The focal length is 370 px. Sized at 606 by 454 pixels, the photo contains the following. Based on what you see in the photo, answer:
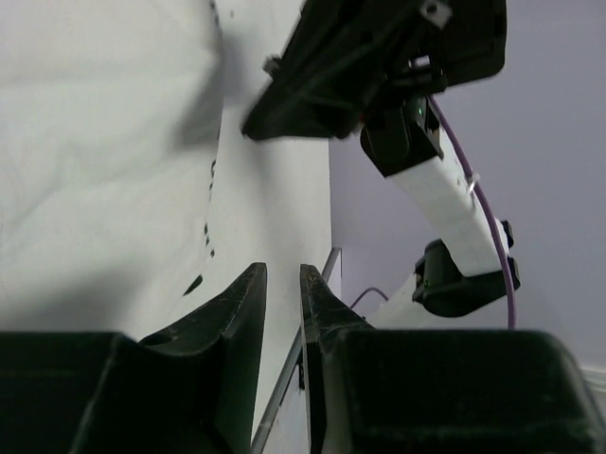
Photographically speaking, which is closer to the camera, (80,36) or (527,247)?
(80,36)

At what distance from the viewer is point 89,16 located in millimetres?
137

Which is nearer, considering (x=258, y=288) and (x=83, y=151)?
(x=258, y=288)

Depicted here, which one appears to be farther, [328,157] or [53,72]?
[328,157]

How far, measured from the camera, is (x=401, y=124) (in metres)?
0.305

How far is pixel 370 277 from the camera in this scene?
983 mm

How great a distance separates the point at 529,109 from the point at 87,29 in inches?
30.36

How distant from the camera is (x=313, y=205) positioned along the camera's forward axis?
2.278ft

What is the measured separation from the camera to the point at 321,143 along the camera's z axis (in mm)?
709

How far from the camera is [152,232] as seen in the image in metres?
0.204

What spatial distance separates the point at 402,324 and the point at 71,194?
525mm

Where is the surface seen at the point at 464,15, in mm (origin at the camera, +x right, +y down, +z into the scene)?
(115, -147, 251)

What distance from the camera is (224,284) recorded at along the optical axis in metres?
0.366

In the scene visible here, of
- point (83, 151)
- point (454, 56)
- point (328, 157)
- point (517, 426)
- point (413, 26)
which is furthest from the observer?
point (328, 157)

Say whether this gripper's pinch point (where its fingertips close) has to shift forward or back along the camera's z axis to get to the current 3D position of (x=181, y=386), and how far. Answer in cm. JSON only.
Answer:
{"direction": "back", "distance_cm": 9.9}

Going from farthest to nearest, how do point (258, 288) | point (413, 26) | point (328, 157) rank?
point (328, 157)
point (413, 26)
point (258, 288)

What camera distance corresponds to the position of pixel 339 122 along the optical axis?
0.238m

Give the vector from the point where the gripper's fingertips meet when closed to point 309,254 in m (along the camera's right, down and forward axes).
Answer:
(0.030, 0.028, 0.532)

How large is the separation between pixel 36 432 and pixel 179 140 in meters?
0.209

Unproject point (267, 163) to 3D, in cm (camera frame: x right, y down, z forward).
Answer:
(-3.4, -8.2, 45.0)

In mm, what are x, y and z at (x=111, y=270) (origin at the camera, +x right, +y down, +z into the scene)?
(-88, 19, 177)

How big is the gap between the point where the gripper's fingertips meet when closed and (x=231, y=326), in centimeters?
6.7

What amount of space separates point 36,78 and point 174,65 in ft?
0.300

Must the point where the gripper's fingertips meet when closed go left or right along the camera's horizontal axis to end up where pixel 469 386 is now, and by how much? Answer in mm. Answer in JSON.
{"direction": "right", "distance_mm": 20}

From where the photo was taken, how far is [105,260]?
0.563ft

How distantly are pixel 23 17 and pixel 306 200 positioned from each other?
53.5cm

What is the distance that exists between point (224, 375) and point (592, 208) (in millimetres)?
887
